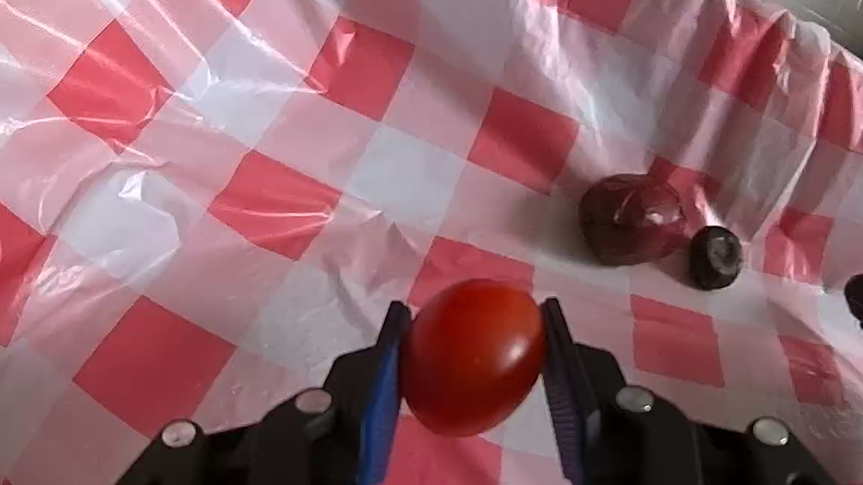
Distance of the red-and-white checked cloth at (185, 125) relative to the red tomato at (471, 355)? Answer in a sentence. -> Measured in 3D, the distance from the red tomato at (471, 355) to the red-and-white checked cloth at (185, 125) is 0.200 meters.
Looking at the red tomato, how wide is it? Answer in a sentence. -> From the image, the width of the red tomato is estimated at 0.031 meters.
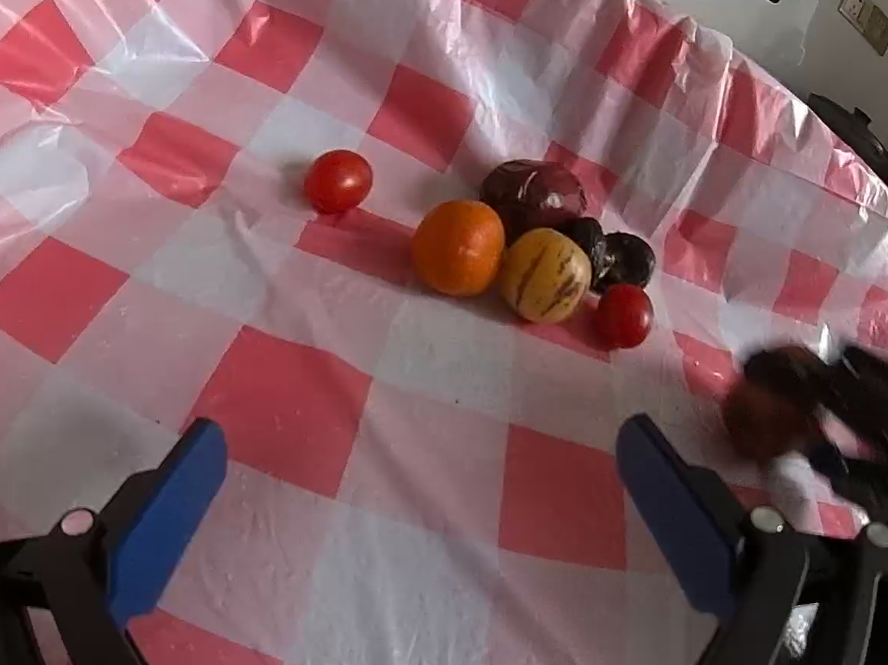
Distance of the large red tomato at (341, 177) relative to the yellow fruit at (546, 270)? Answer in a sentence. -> Measured in 3D, the distance from the yellow fruit at (546, 270) to the large red tomato at (341, 177) is 0.111 meters.
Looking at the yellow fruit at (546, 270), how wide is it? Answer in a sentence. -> From the image, the width of the yellow fruit at (546, 270) is estimated at 0.042 meters.
